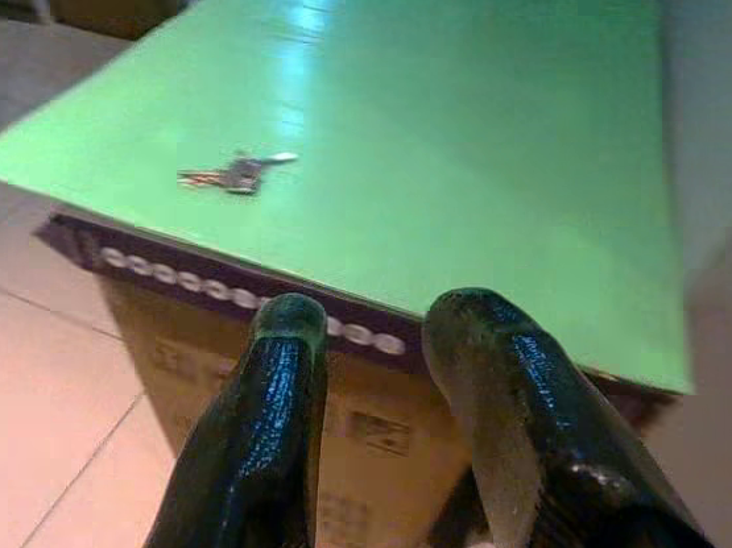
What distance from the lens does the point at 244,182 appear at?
0.347 m

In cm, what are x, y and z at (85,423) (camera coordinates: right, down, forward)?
(-44.4, 23.7, 81.6)

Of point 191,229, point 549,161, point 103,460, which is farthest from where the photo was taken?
point 103,460

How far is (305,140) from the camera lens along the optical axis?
387 mm

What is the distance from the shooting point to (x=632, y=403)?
0.285 m

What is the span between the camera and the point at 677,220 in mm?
370

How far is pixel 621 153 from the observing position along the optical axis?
0.414m

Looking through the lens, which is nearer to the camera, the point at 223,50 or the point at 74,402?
the point at 223,50

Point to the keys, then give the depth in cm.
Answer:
(234, 173), 35.3 cm

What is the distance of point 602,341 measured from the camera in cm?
28.3

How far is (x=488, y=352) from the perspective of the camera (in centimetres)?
7.8

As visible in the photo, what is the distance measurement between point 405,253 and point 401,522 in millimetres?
349

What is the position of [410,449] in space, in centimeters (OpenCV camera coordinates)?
(3.5, 13.9, 41.7)

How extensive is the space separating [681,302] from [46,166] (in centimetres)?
40.3

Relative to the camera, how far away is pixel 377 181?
362 mm

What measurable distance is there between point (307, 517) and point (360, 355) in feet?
0.841

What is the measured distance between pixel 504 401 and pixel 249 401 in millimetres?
34

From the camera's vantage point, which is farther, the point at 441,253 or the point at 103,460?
the point at 103,460
